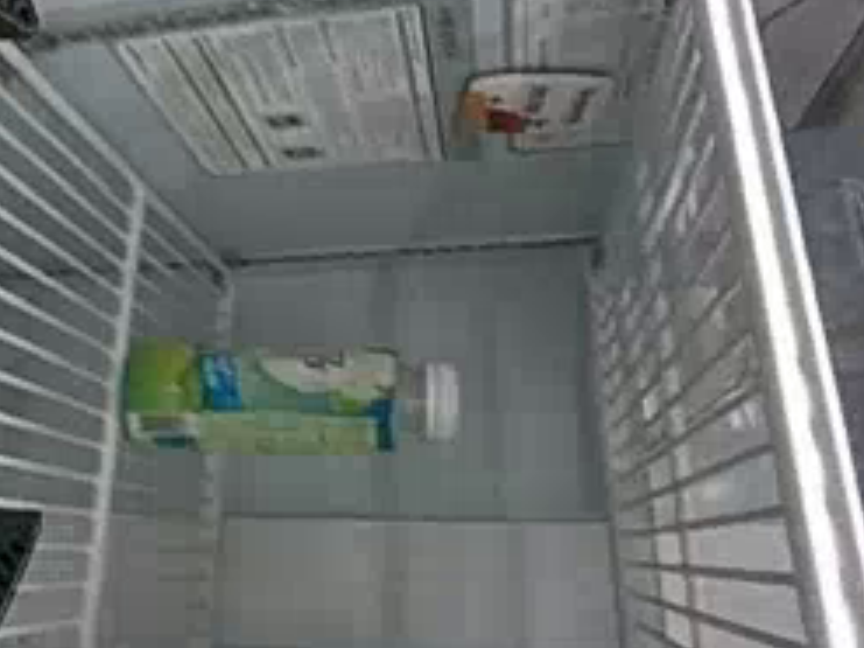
If a cloth is pulled across the picture starting from the left edge, which gets covered first: the bottle at pixel column 215, row 401 or the white cap at pixel column 442, row 380? Answer: the bottle
A crop window is centered on the bottle at pixel column 215, row 401. To re-center it on the white cap at pixel column 442, row 380, which way should it slide, left or right? Answer: right
